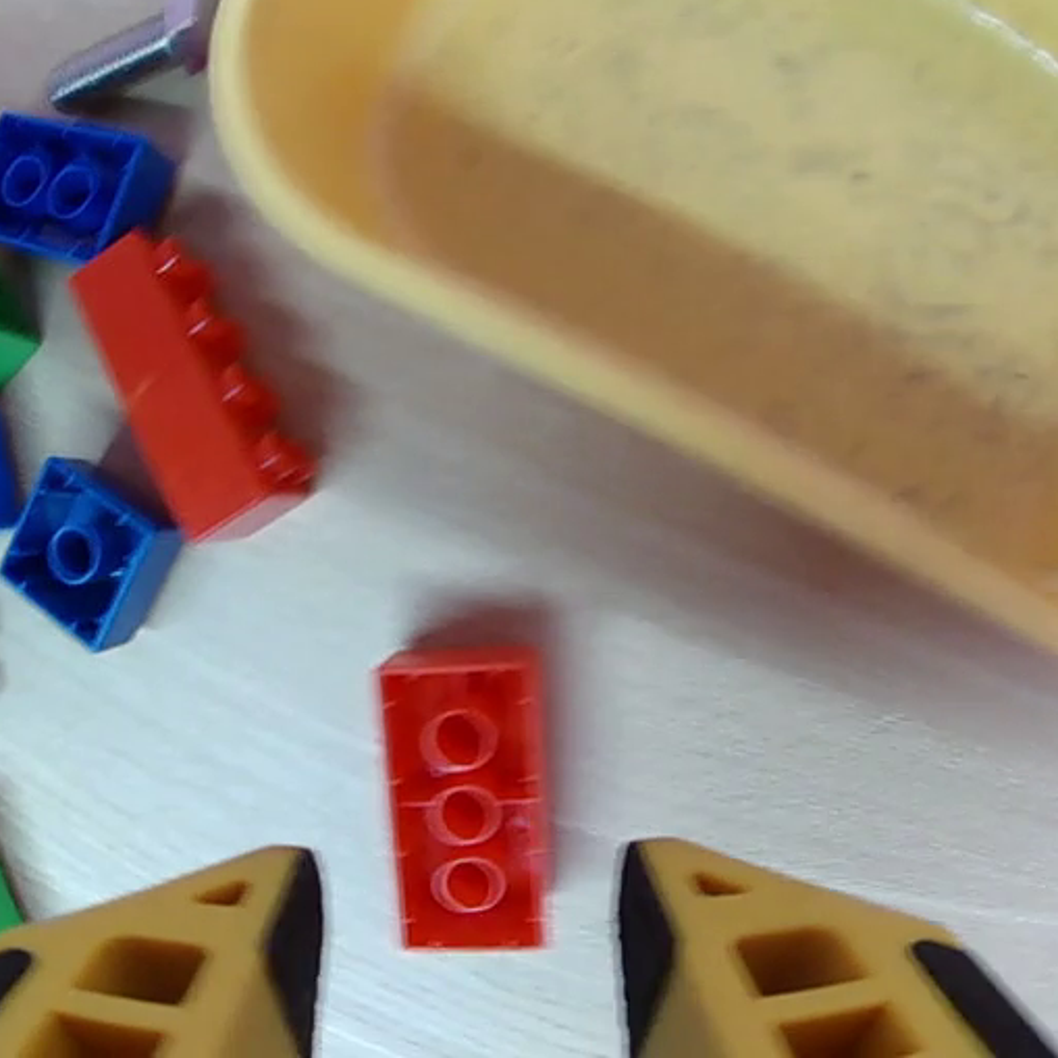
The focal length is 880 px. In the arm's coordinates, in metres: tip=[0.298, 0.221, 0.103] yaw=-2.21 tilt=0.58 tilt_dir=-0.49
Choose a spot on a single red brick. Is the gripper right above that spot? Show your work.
Single red brick: pixel (462, 797)
Spot straight below the gripper: (506, 736)
Offset right in the image ≈ -0.009 m
Offset up in the image ≈ -0.014 m
Image right, in the arm's axes = (cos(yaw), sin(yaw)) = (cos(-2.21), sin(-2.21)) = (-0.597, -0.803)
Image up, in the arm's axes = (-sin(yaw), cos(yaw)) = (0.803, -0.597)
Move = offset right × image right + offset up × image up = -0.009 × (-0.597, -0.803) + (-0.014) × (0.803, -0.597) = (-0.006, 0.016) m
Target = tip + move = (0.298, 0.221) + (-0.006, 0.016) = (0.292, 0.237) m
Distance to move = √((-0.006)² + 0.016²) = 0.017 m
Lined up (within 0.02 m)? 0.017 < 0.02, so yes
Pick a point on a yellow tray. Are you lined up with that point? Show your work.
Yellow tray: pixel (273, 148)
Spot straight below the gripper: (506, 736)
Offset right in the image ≈ -0.035 m
Offset up in the image ≈ 0.101 m
Image right, in the arm's axes = (cos(yaw), sin(yaw)) = (cos(-2.21), sin(-2.21)) = (-0.597, -0.803)
Image up, in the arm's axes = (-sin(yaw), cos(yaw)) = (0.803, -0.597)
Move = offset right × image right + offset up × image up = -0.035 × (-0.597, -0.803) + 0.101 × (0.803, -0.597) = (0.102, -0.032) m
Target = tip + move = (0.298, 0.221) + (0.102, -0.032) = (0.400, 0.189) m
Distance to move = √(0.102² + (-0.032)²) = 0.107 m
Lined up (within 0.02 m)? 0.107 ≥ 0.02, so no
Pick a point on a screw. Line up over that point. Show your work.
Screw: pixel (129, 50)
Spot straight below the gripper: (506, 736)
Offset right in the image ≈ -0.091 m
Offset up in the image ≈ 0.156 m
Image right, in the arm's axes = (cos(yaw), sin(yaw)) = (cos(-2.21), sin(-2.21)) = (-0.597, -0.803)
Image up, in the arm's axes = (-sin(yaw), cos(yaw)) = (0.803, -0.597)
Move = offset right × image right + offset up × image up = -0.091 × (-0.597, -0.803) + 0.156 × (0.803, -0.597) = (0.180, -0.020) m
Target = tip + move = (0.298, 0.221) + (0.180, -0.020) = (0.478, 0.201) m
Distance to move = √(0.180² + (-0.020)²) = 0.181 m
Already lined up (within 0.02 m)? 0.181 ≥ 0.02, so no
